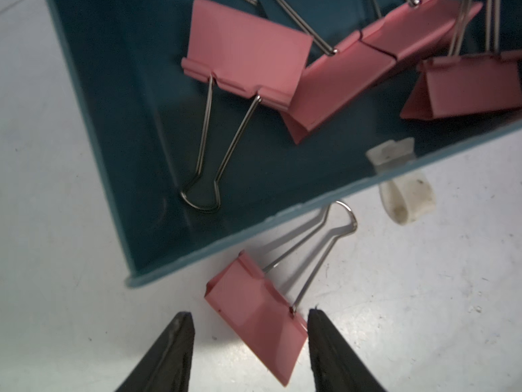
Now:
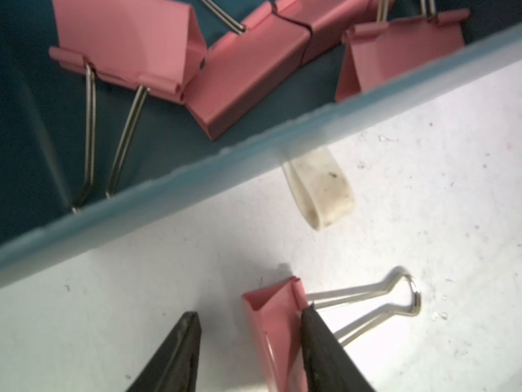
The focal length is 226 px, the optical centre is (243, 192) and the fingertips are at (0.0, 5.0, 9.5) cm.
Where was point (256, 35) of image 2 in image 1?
[344, 58]
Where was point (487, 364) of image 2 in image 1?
[512, 353]
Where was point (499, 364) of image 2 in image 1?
out of view
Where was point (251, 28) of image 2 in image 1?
[340, 52]
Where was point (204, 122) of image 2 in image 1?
[306, 130]
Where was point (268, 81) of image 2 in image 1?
[353, 100]
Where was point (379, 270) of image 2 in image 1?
[426, 265]
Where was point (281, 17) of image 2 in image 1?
[367, 45]
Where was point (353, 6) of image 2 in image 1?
[433, 41]
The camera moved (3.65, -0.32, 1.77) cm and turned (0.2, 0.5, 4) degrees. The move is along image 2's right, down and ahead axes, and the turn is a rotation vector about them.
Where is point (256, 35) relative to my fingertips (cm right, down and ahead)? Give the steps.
In image 1: (344, 58)
Lens distortion: small
Corrected for the turn = (344, 58) rotated by (-0.2, -0.5, -4) degrees = (332, 53)
Disparity in x = 332 − 256 = 76 px
Pixels from centre = 332 − 243 = 89 px
Depth = (focal length × move right − pixels from centre × move ahead) ÷ disparity = (226 × 3.65 − 89 × 1.77) ÷ 76 = (824.9 − 157.53) ÷ 76 = 667.37 ÷ 76 = 8.8 cm
Right of the camera ≈ 0.5 cm
Down from the camera ≈ -5.7 cm
Offset = (right, down, depth) − fingertips = (0.5, -5.7, 8.8) − (0.0, 5.0, 9.5) = (0.5, -10.7, -0.7) cm
Would the fingertips close on that exact spot? no
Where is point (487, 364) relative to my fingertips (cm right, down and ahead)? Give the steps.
In image 1: (512, 353)
Lens distortion: small
Corrected for the turn = (512, 353) rotated by (-0.2, -0.5, -4) degrees = (518, 334)
Disparity in x = 518 − 487 = 31 px
Pixels from centre = 518 − 243 = 275 px
Depth = (focal length × move right − pixels from centre × move ahead) ÷ disparity = (226 × 3.65 − 275 × 1.77) ÷ 31 = (824.9 − 486.75) ÷ 31 = 338.15 ÷ 31 = 10.9 cm
Right of the camera ≈ 11.8 cm
Down from the camera ≈ 7.8 cm
Offset = (right, down, depth) − fingertips = (11.8, 7.8, 10.9) − (0.0, 5.0, 9.5) = (11.8, 2.8, 1.4) cm
Would the fingertips close on that exact spot? no
